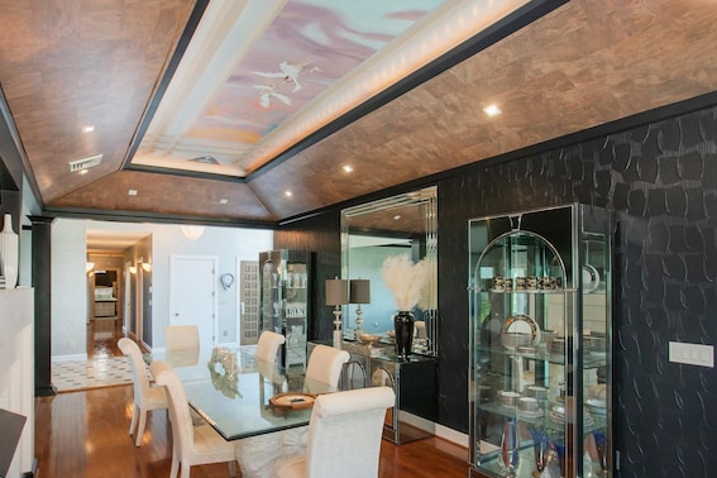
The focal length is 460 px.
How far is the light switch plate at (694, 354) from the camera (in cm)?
261.9
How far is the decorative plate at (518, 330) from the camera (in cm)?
328.1
